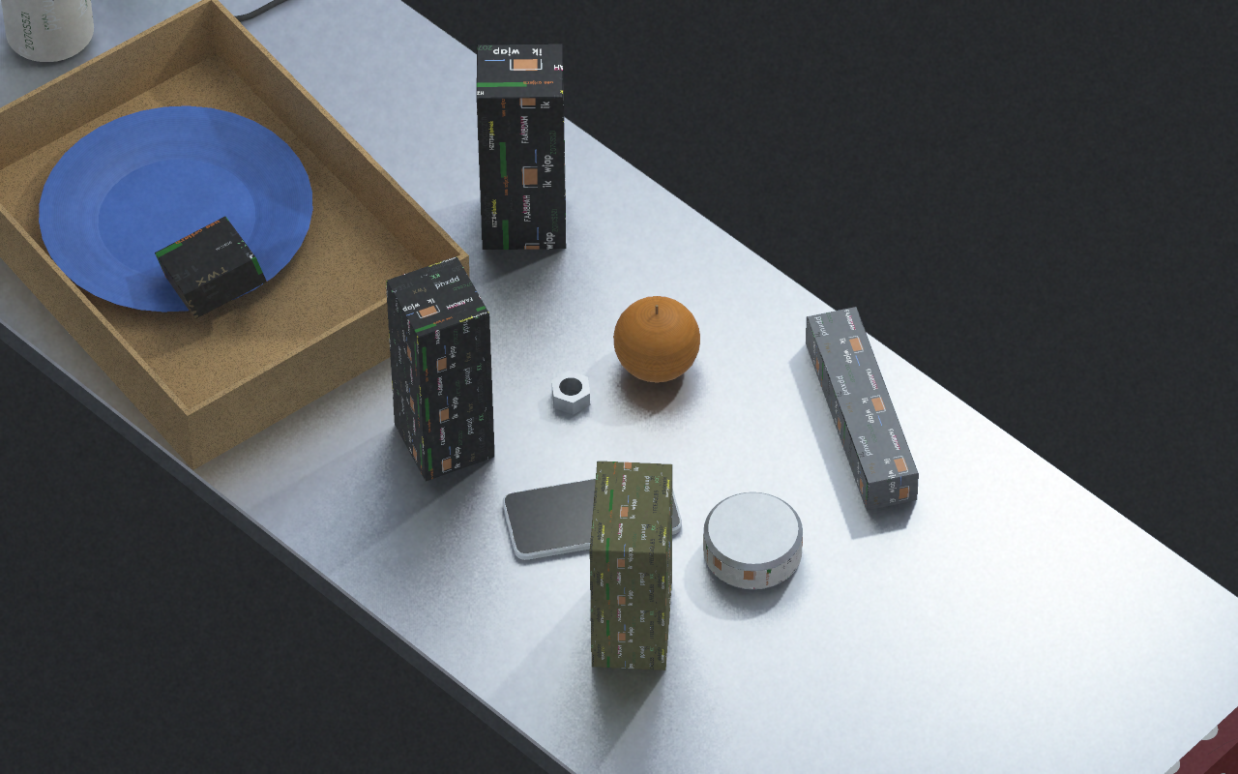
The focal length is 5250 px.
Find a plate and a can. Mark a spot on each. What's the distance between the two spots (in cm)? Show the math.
Plate: at (169, 198), depth ≈ 476.9 cm
Can: at (752, 540), depth ≈ 448.2 cm
Gap in the image plane ≈ 60.3 cm
Depth gap = 476.9 - 448.2 = 28.7 cm
Total distance = √(gap in the image plane² + depth gap²) = √(60.3² + 28.7²) = 66.8 cm
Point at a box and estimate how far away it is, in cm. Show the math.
Pixel: (521, 146)
Edge pixels: (478, 147), (563, 146)
Size in the image = √((563 - 478)² + (147 - 146)²) = 85 px
Actual size ≈ 7.5 cm
Depth = focal length · actual size / size in the image = 5250 · 7.5 / 85 = 463.2 cm
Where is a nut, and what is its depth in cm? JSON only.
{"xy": [567, 384], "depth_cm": 462.7}
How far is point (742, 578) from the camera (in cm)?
447.6
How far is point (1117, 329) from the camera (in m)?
5.90
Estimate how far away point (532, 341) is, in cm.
466.9
